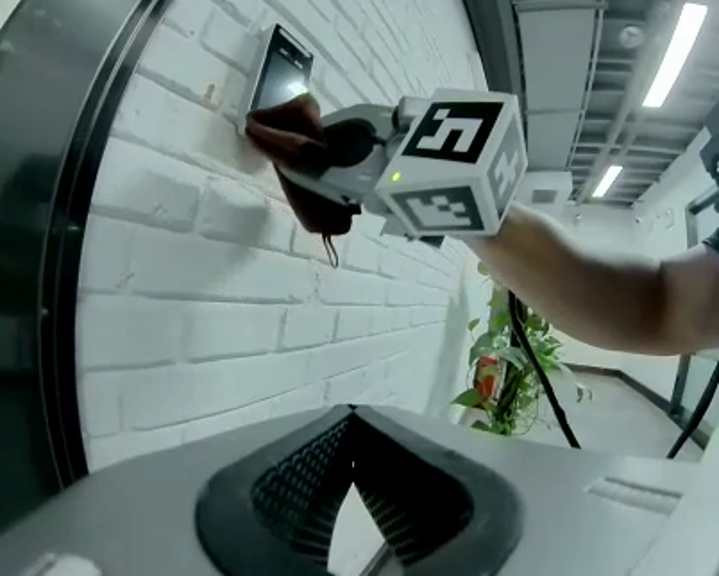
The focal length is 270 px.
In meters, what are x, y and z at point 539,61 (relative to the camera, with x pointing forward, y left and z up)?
(1.638, -1.560, 1.922)

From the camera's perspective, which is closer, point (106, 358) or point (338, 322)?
point (106, 358)

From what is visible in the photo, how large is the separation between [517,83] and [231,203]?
3352 millimetres

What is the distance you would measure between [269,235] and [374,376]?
43.7 cm

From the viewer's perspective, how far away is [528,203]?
370.1cm

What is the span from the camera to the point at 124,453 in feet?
0.597

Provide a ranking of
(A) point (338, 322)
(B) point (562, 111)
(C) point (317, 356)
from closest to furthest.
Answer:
1. (C) point (317, 356)
2. (A) point (338, 322)
3. (B) point (562, 111)

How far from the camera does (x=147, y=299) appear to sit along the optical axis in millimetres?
202

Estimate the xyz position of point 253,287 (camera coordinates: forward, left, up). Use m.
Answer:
(0.303, 0.125, 0.001)

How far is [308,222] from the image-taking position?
262 millimetres

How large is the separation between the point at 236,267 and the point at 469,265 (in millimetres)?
1513

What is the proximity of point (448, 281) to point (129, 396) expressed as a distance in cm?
114.3

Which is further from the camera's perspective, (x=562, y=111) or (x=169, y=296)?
(x=562, y=111)

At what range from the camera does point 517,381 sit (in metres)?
1.245

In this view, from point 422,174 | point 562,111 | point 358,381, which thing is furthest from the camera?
point 562,111

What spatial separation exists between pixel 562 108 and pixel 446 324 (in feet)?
9.214

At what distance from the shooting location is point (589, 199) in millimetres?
4264

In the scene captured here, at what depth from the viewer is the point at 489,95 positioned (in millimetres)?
134

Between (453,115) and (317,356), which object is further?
(317,356)

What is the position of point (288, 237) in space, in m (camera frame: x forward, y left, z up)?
(0.341, 0.092, 0.067)

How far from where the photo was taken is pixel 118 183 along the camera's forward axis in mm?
166

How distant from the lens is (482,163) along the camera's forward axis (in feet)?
0.407

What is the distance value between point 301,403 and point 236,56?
47.5cm
